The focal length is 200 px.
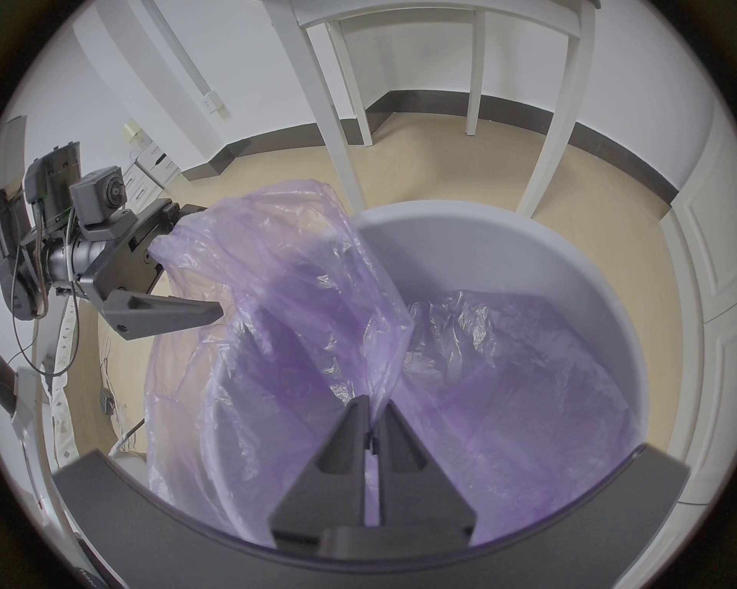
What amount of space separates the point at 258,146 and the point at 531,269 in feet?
3.50

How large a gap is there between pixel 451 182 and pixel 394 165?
6.55 inches

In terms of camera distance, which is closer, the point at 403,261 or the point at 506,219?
the point at 506,219

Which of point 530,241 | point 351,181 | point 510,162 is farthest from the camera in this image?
point 510,162

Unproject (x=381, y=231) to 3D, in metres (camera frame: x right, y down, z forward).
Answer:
(0.007, -0.034, 0.104)

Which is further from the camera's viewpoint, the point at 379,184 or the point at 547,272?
the point at 379,184

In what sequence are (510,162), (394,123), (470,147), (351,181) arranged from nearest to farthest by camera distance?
(351,181)
(510,162)
(470,147)
(394,123)

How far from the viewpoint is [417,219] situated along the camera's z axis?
9.7cm

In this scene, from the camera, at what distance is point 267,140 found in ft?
2.13

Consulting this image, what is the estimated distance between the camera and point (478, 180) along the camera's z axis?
391 mm

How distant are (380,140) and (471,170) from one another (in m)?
0.31

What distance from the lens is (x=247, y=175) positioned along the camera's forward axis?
26.64 inches

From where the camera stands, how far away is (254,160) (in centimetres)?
72.5

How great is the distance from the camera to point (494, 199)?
362mm

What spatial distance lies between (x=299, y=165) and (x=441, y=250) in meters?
0.69

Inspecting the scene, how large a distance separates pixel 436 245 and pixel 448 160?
0.49 meters

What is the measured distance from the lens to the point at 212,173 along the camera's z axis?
2.597 feet

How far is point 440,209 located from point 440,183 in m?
0.41

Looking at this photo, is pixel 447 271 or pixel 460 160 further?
pixel 460 160

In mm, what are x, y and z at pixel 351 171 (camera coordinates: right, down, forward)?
(-25, -189, 271)

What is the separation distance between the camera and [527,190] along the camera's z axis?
11.04 inches

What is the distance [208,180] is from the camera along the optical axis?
815 mm

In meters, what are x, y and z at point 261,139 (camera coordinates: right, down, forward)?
(-0.456, -0.670, 0.647)
